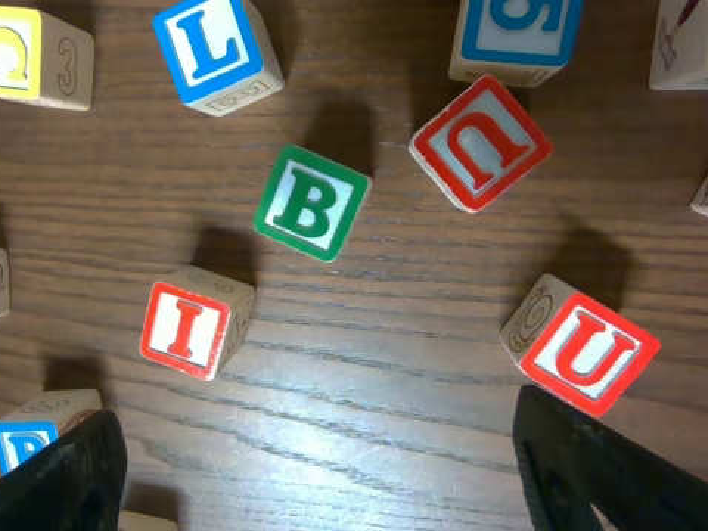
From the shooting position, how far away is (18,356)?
0.20 metres

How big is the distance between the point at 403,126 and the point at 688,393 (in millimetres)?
139

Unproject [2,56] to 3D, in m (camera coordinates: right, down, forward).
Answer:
(-0.121, -0.072, 0.152)

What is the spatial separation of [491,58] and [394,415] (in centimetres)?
13.2

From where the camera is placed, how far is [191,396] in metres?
0.20

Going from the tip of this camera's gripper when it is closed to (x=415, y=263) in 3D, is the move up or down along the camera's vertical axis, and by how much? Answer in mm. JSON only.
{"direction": "up", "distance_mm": 35}

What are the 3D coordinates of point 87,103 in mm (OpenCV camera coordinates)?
(-106, -64, 179)

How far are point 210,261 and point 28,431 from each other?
0.10 metres

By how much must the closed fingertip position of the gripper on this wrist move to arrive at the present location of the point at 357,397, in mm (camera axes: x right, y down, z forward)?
(11, 19, 99)

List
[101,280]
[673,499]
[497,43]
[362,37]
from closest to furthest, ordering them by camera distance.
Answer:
[673,499]
[497,43]
[362,37]
[101,280]

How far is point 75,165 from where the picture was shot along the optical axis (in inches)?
7.35

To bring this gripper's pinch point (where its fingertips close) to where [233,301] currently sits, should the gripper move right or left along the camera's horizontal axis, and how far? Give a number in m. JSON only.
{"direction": "left", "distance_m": 0.032}

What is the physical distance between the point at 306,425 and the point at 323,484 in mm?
27

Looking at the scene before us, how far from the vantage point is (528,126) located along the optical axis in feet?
0.47

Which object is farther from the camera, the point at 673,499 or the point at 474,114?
the point at 474,114

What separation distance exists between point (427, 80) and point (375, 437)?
0.14m

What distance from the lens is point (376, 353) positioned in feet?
0.62

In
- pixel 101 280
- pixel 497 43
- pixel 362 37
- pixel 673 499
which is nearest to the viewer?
pixel 673 499

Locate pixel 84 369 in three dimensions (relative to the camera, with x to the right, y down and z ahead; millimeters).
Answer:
(-120, 47, 202)

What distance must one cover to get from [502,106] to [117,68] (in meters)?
0.14

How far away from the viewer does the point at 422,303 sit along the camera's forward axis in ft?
0.61

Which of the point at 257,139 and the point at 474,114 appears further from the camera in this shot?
the point at 257,139

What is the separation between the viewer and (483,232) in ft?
0.59

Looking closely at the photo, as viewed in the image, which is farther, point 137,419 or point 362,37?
point 137,419

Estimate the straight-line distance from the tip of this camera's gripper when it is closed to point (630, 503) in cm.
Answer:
5.4

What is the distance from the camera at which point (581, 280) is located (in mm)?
179

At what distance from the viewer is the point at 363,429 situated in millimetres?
196
